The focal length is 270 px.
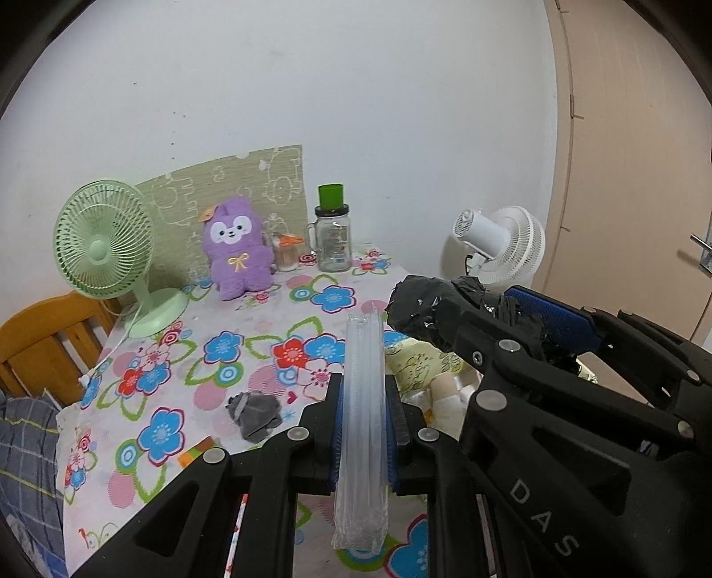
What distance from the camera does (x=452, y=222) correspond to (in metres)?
0.834

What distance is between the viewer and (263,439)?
277 mm

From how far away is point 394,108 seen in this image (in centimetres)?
56.6

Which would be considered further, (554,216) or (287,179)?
(554,216)

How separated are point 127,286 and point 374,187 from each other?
62.2 centimetres

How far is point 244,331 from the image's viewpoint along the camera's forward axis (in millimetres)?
437

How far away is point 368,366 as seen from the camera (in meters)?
0.111

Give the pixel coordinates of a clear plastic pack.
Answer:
(363, 409)

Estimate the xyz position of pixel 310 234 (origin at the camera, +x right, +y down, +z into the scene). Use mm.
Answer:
(-124, -197, 677)

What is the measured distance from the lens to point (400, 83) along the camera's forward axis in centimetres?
52.8

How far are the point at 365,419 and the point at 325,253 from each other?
508mm

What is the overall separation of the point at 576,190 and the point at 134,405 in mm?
1462

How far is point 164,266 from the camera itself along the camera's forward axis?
0.549 m

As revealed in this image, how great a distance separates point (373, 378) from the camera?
107 mm

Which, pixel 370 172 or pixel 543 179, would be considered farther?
pixel 543 179

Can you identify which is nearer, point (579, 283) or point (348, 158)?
point (348, 158)

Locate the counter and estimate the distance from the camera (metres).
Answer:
(147, 391), 0.321 metres

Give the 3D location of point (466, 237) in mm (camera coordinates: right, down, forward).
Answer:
(297, -203, 700)

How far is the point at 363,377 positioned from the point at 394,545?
0.201 m

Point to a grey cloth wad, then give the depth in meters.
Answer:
(255, 414), 0.271 meters
